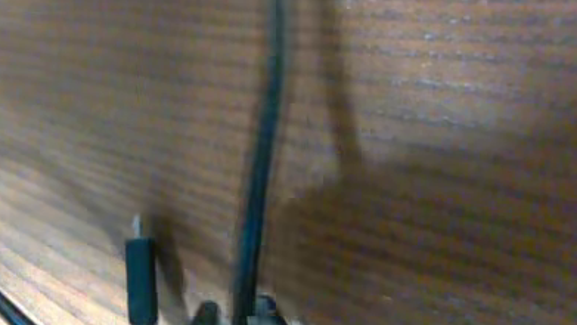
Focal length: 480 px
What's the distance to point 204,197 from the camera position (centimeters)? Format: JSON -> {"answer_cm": 11.5}
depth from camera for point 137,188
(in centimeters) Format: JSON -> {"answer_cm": 12.5}
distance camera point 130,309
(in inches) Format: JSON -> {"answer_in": 4.6}
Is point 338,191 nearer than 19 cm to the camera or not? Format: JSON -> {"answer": true}
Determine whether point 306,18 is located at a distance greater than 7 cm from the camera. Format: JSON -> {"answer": true}
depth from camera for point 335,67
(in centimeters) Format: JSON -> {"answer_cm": 9.9}
